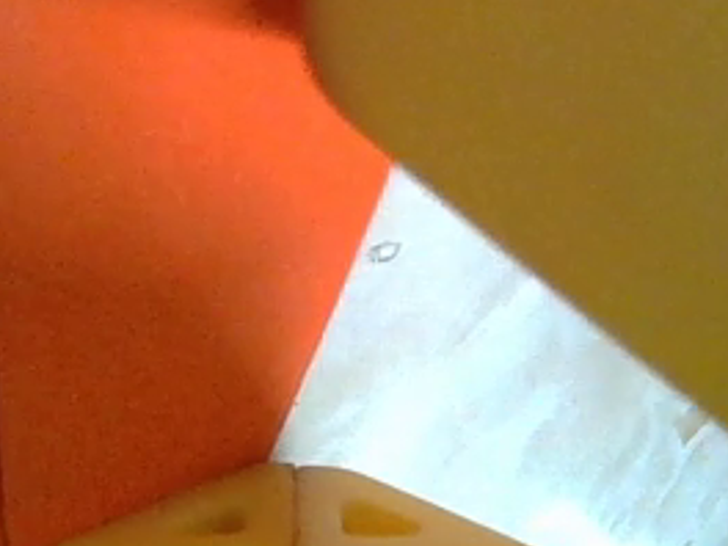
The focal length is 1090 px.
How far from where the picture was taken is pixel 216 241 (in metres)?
0.072

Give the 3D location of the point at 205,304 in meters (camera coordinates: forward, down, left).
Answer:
(0.075, 0.002, 0.011)

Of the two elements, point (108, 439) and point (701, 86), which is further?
point (108, 439)

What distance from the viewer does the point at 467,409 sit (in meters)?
0.122

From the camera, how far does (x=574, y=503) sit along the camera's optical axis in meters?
0.160

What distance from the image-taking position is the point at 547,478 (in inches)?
5.84

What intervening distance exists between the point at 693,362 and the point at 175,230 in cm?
3.4

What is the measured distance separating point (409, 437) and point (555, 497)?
0.047 metres

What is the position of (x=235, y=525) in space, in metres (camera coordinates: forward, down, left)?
(0.084, 0.019, 0.010)

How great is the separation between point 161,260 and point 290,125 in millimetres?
12

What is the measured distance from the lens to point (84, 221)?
0.062 metres

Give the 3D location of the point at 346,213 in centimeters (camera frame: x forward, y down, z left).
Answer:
(8.1, -0.5, 0.1)

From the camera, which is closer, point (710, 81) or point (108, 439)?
point (710, 81)

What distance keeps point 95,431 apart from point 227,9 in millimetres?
30

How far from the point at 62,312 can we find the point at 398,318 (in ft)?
0.143

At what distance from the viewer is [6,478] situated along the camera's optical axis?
6.9cm

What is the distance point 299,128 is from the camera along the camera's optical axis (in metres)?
0.072

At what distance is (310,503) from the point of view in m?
0.086

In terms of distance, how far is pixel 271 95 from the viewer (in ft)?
0.223
